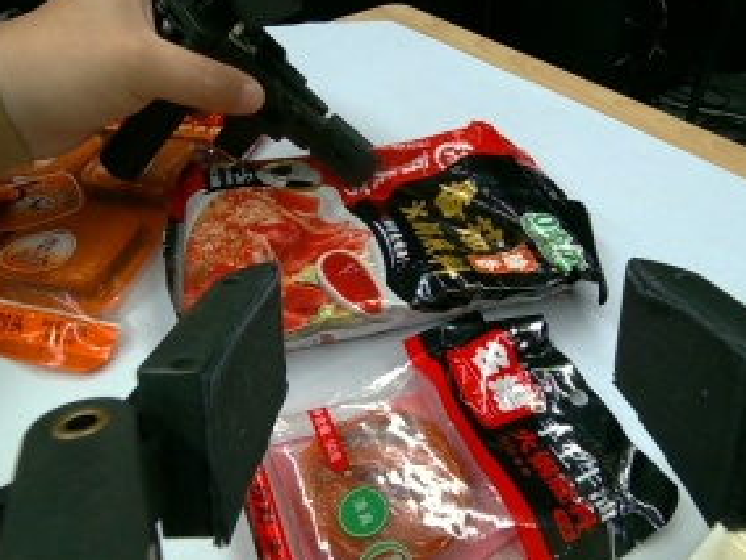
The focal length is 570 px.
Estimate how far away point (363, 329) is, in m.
0.268
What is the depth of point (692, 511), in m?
0.216
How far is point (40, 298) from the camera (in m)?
0.278
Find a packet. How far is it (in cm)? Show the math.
Location: (439, 240)
Opposite edges: (169, 268), (582, 205)
Span in pixels = sqrt((582 - 169)^2 + (268 - 205)^2) = 418 px
Real span ≈ 21.7 cm
Depth = focal length * real span / span in pixels = 570 * 21.7 / 418 = 29.6 cm
